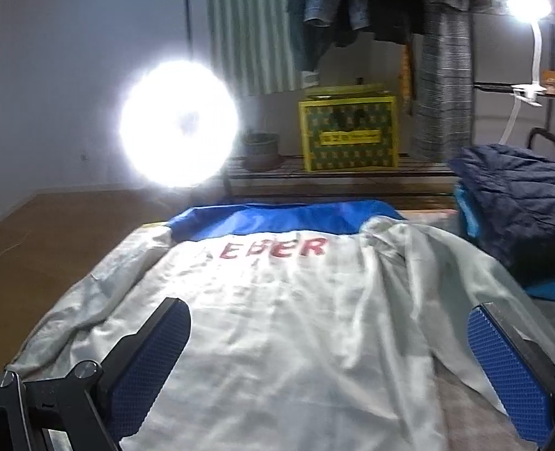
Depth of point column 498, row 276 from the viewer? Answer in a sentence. Its depth is about 392 mm.
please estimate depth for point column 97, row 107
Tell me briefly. 1709 mm or so.
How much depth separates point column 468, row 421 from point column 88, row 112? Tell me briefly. About 1482 mm.
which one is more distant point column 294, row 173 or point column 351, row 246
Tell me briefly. Point column 294, row 173, I'd say.
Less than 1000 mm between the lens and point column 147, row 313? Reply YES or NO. YES
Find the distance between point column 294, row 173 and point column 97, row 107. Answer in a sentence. They're about 1325 mm apart.
